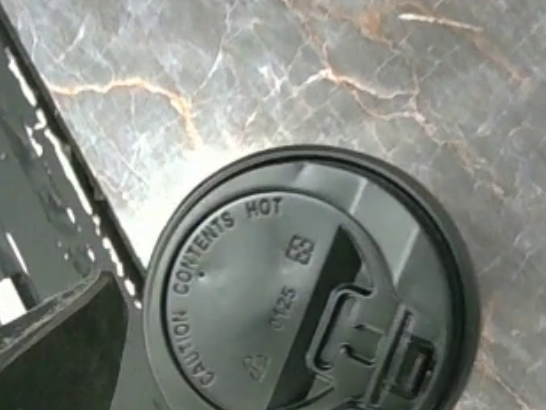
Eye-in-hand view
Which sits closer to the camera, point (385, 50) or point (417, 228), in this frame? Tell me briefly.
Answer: Point (417, 228), it seems.
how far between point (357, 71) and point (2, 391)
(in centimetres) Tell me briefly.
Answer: Somewhere around 24.0 centimeters.
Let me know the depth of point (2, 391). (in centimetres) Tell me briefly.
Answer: 10.1 centimeters, roughly.
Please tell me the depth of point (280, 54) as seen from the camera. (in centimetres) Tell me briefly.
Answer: Maybe 32.6 centimeters.
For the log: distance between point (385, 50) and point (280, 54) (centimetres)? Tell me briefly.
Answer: Close to 4.4 centimeters.
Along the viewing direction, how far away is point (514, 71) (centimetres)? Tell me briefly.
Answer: The camera is 30.0 centimeters from point (514, 71).
